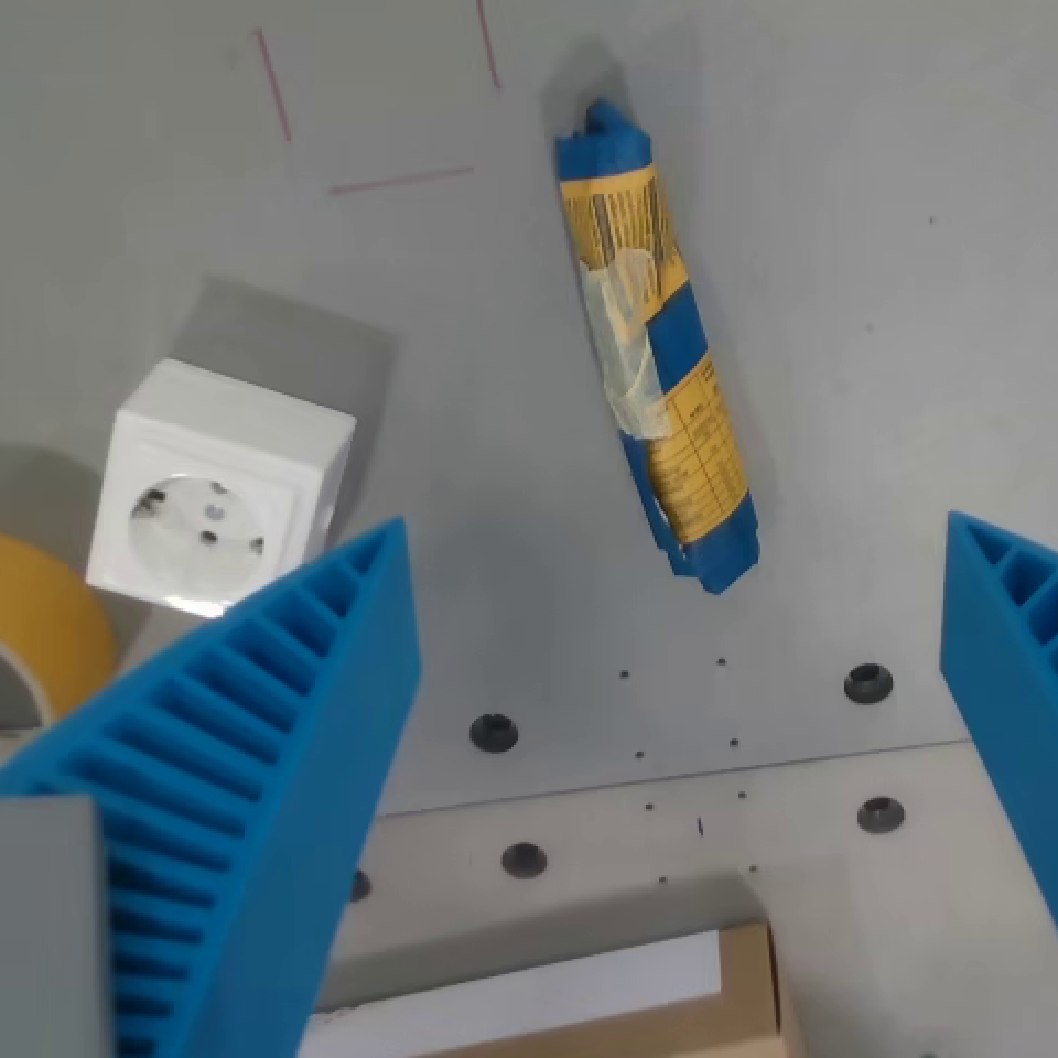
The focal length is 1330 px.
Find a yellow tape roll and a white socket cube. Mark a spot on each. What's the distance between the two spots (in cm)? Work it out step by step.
Yellow tape roll: pixel (29, 607), depth ≈ 43.9 cm
White socket cube: pixel (223, 468), depth ≈ 40.0 cm
Gap in the image plane ≈ 8.8 cm
Depth gap = 43.9 − 40.0 = 3.9 cm
Distance = √(gap in the image plane² + depth gap²) = √(8.8² + 3.9²) = 9.6 cm
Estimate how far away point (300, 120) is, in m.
0.400
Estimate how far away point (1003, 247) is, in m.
0.420
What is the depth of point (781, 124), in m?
0.402
